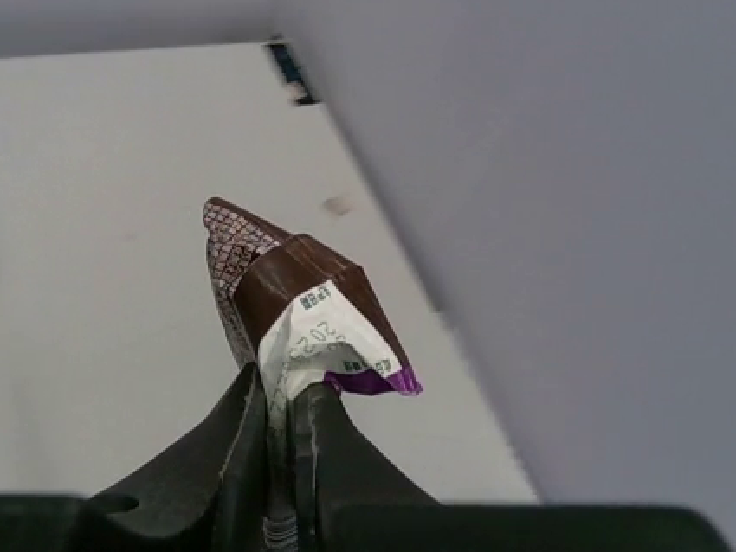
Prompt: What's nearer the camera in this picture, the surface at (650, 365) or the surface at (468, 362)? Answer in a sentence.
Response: Comparing the surface at (650, 365) and the surface at (468, 362), the smaller distance from the camera belongs to the surface at (650, 365).

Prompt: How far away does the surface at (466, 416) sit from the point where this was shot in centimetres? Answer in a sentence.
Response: Measured from the camera, the surface at (466, 416) is 68.5 centimetres away.

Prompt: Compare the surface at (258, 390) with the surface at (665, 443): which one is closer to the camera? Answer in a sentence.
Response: Looking at the surface at (258, 390) and the surface at (665, 443), what sits nearer the lens is the surface at (258, 390).

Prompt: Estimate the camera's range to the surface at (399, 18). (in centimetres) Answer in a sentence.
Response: The distance between the lens and the surface at (399, 18) is 70.7 centimetres.

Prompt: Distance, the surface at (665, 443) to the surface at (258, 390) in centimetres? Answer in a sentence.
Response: A straight line from the surface at (665, 443) to the surface at (258, 390) would be 50.3 centimetres long.

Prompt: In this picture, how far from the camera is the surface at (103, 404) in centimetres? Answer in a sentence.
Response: The surface at (103, 404) lies at roughly 56.0 centimetres from the camera.

